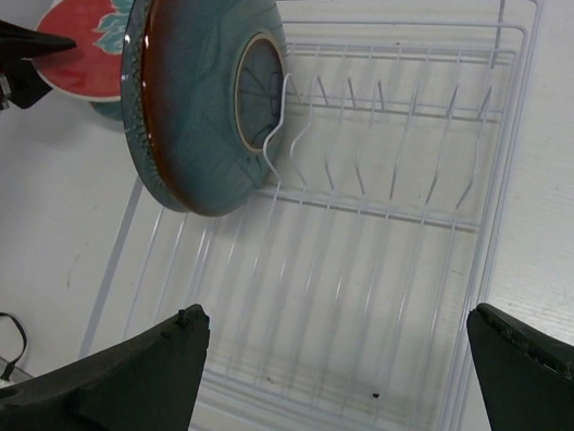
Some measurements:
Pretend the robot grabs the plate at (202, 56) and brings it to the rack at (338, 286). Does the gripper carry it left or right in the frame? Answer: Right.
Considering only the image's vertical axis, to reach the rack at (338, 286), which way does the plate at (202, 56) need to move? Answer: Down.
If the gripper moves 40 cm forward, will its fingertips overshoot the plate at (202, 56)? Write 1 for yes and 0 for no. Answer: 1
